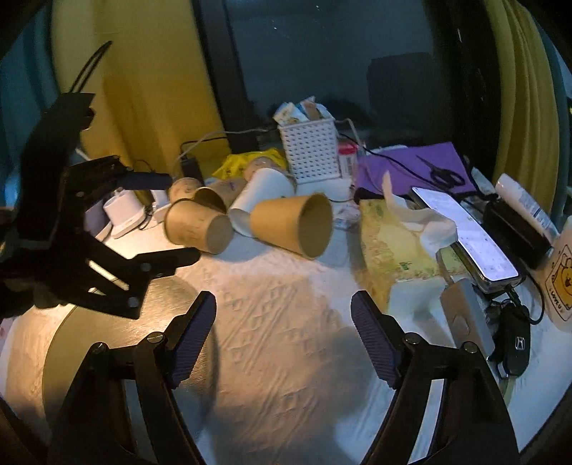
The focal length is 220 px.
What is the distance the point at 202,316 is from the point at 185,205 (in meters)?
0.240

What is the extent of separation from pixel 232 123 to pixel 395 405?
534 millimetres

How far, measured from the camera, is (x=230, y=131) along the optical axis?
456 mm

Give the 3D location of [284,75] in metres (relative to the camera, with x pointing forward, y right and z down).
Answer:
(0.462, 0.005, -0.410)

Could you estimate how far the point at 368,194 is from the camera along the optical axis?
295 mm

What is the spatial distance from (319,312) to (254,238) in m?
0.149

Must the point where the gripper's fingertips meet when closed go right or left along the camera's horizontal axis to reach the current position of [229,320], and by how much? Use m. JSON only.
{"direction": "left", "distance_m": 0.054}

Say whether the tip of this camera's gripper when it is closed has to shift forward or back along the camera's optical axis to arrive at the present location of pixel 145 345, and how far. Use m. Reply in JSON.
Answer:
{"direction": "back", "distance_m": 0.066}

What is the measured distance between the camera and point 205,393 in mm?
139

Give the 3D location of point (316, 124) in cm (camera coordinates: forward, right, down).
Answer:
(35.6, 6.0, -19.6)

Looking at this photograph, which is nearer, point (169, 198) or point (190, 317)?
point (190, 317)

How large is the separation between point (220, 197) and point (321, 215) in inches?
6.06

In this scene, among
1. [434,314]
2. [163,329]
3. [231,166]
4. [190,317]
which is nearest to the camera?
[190,317]

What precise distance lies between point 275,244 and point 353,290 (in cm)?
10.7

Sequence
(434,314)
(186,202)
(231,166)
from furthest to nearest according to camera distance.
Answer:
(231,166) → (186,202) → (434,314)

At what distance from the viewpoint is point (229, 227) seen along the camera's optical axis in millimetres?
301

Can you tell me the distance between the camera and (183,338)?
7.4cm

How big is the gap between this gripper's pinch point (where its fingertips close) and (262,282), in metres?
0.110

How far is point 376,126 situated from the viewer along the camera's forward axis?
0.600m

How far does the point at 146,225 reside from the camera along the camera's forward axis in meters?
0.416

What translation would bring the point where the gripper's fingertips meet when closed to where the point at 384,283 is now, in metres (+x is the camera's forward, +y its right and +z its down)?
(0.024, 0.077, 0.002)

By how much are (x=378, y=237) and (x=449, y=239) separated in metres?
0.068

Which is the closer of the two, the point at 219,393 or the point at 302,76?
the point at 219,393

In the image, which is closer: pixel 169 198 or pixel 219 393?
pixel 219 393

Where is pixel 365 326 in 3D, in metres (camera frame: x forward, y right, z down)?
(0.094, 0.039, 0.044)

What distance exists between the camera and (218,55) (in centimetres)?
36.2

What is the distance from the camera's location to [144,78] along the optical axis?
32.5 cm
